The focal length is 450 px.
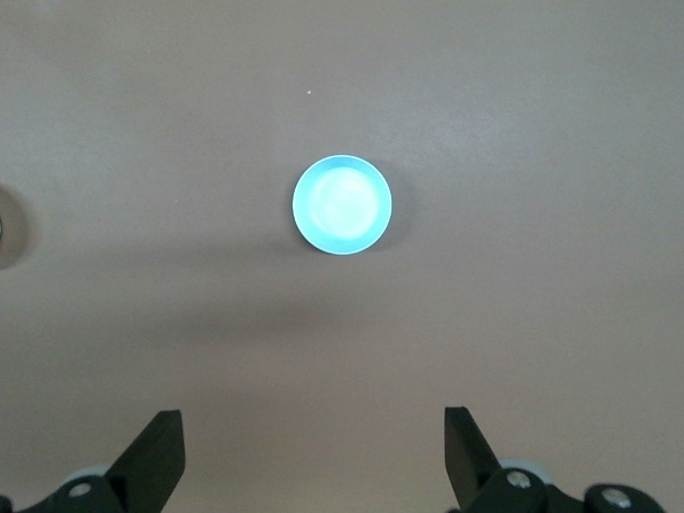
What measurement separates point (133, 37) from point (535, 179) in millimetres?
542

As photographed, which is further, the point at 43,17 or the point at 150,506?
the point at 43,17

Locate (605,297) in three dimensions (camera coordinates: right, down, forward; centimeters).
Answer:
(34.8, 5.5, 58.2)

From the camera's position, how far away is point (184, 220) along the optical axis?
59.6 centimetres

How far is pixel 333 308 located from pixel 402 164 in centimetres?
21.1

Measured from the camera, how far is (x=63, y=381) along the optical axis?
0.644 meters

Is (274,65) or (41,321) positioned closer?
(274,65)

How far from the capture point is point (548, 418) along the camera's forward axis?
0.614 m

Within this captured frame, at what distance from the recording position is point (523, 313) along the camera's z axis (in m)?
0.591

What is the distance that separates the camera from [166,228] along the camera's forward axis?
599 mm

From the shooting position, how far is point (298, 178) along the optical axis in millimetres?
579

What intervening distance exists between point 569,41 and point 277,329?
522 mm

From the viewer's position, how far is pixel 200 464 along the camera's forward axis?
0.654m

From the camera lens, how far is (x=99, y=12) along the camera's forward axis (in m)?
0.556

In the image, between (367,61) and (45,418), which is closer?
(367,61)

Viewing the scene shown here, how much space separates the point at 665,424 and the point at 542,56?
0.521 m

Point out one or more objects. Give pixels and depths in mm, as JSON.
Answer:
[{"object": "blue bowl", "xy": [342, 204], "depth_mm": 572}]

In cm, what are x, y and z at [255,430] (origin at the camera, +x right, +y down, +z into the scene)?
(-12.5, 25.2, 64.1)
